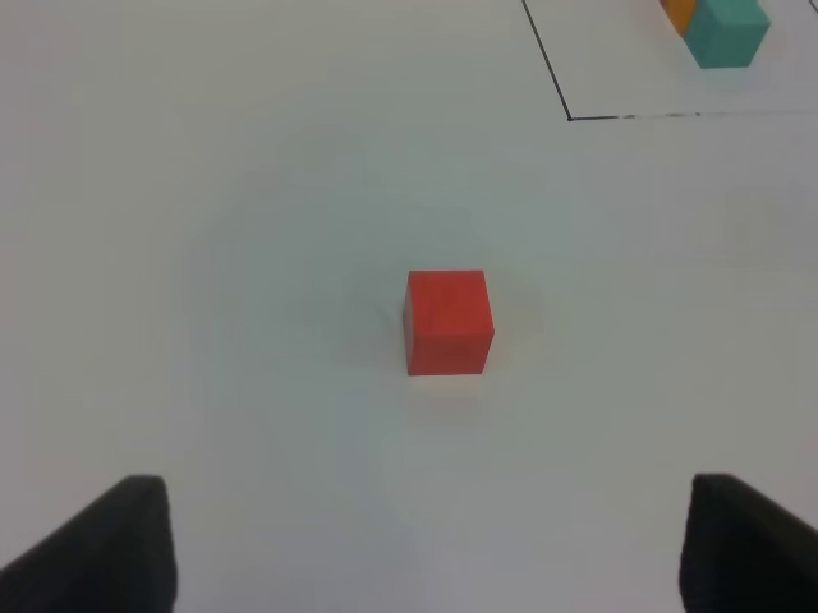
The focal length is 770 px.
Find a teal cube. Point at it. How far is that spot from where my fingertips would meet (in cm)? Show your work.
Where the fingertips would meet: at (437, 500), depth: about 12.4 cm
Teal cube: at (725, 32), depth: about 54.6 cm
Ahead = object depth - fingertip depth = 54.6 - 12.4 = 42.2 cm
Right of the fingertips: about 21.2 cm
Down from the fingertips: about -22.5 cm
Straight-line distance = sqrt(ahead^2 + right^2 + down^2) = sqrt(42.2^2 + 21.2^2 + (-22.5)^2) = 52.3 cm
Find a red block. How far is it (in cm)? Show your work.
Location: (447, 312)
Edge pixels: (449, 271), (449, 374)
Apparent size = 374 - 271 = 103 px
True size: about 5.3 cm
Distance = focal length * true size / apparent size = 770 * 5.3 / 103 = 39.6 cm
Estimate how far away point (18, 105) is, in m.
0.50
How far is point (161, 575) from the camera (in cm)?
8.9
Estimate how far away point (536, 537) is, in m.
0.35
